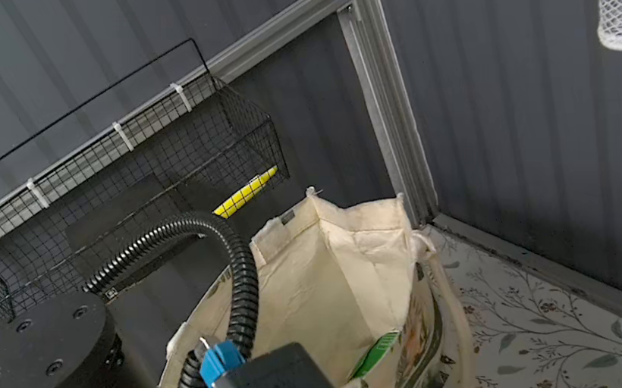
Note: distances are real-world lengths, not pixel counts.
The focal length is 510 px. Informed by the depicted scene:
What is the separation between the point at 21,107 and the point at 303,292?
1.278ft

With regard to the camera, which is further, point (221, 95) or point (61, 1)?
point (221, 95)

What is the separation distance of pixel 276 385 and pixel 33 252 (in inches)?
23.62

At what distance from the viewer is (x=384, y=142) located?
857 mm

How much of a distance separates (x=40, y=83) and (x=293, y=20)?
1.088 feet

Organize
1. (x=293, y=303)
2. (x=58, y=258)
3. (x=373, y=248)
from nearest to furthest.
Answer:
(x=373, y=248) < (x=293, y=303) < (x=58, y=258)

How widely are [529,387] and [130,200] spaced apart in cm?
52.5

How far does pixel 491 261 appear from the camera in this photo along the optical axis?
29.65 inches

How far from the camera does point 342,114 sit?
813 mm

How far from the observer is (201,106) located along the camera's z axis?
0.684m

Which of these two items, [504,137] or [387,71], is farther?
[387,71]

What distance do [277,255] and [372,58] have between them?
358 mm

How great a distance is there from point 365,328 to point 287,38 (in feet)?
1.239

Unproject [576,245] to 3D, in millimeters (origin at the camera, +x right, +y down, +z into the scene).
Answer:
(332, 66, 685)

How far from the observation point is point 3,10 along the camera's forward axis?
1.832 ft

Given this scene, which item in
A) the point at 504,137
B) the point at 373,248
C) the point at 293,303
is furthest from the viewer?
the point at 504,137

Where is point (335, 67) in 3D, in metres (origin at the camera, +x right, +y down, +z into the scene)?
(0.030, -0.170, 0.788)

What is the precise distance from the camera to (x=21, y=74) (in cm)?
58.0

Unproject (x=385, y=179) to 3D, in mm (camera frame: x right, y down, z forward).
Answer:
(119, -17, 889)

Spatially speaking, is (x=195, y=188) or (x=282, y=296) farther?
(x=195, y=188)

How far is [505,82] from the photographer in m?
0.644

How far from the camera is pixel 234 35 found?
2.292 feet

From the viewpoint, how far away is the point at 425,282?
0.461 meters
